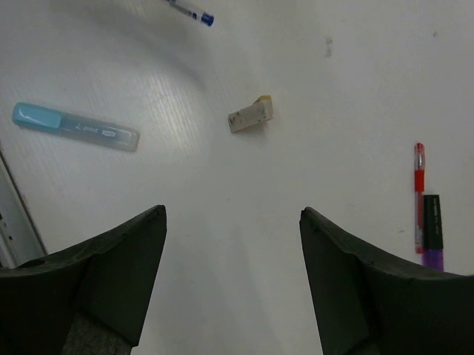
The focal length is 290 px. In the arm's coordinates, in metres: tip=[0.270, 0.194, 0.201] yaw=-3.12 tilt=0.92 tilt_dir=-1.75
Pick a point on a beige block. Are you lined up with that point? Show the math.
Beige block: at (250, 116)
Going straight down, the gripper lands at: (199, 196)
Gap right in the image ≈ 0.051 m
Gap up in the image ≈ 0.086 m
Image right, in the arm's axes = (cos(yaw), sin(yaw)) = (cos(-3.12), sin(-3.12)) = (-1.000, -0.022)
Image up, in the arm's axes = (-sin(yaw), cos(yaw)) = (0.022, -1.000)
Move = gap right × image right + gap up × image up = 0.051 × (-1.000, -0.022) + 0.086 × (0.022, -1.000) = (-0.049, -0.087) m
Target = tip + move = (0.270, 0.194) + (-0.049, -0.087) = (0.221, 0.107) m
Distance to move = √((-0.049)² + (-0.087)²) = 0.100 m
Lined up (within 0.02 m)? 0.100 ≥ 0.02, so no
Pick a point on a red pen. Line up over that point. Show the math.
Red pen: at (419, 177)
Going straight down, the gripper lands at: (199, 196)
Gap right in the image ≈ 0.295 m
Gap up in the image ≈ 0.022 m
Image right, in the arm's axes = (cos(yaw), sin(yaw)) = (cos(-3.12), sin(-3.12)) = (-1.000, -0.022)
Image up, in the arm's axes = (-sin(yaw), cos(yaw)) = (0.022, -1.000)
Move = gap right × image right + gap up × image up = 0.295 × (-1.000, -0.022) + 0.022 × (0.022, -1.000) = (-0.295, -0.028) m
Target = tip + move = (0.270, 0.194) + (-0.295, -0.028) = (-0.025, 0.166) m
Distance to move = √((-0.295)² + (-0.028)²) = 0.296 m
Lined up before the move (within 0.02 m)? 0.296 ≥ 0.02, so no
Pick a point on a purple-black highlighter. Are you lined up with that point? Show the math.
Purple-black highlighter: at (432, 233)
Going straight down, the gripper lands at: (199, 196)
Gap right in the image ≈ 0.307 m
Gap up in the image ≈ -0.053 m
Image right, in the arm's axes = (cos(yaw), sin(yaw)) = (cos(-3.12), sin(-3.12)) = (-1.000, -0.022)
Image up, in the arm's axes = (-sin(yaw), cos(yaw)) = (0.022, -1.000)
Move = gap right × image right + gap up × image up = 0.307 × (-1.000, -0.022) + (-0.053) × (0.022, -1.000) = (-0.308, 0.046) m
Target = tip + move = (0.270, 0.194) + (-0.308, 0.046) = (-0.038, 0.240) m
Distance to move = √((-0.308)² + 0.046²) = 0.311 m
Lined up (within 0.02 m)? 0.311 ≥ 0.02, so no
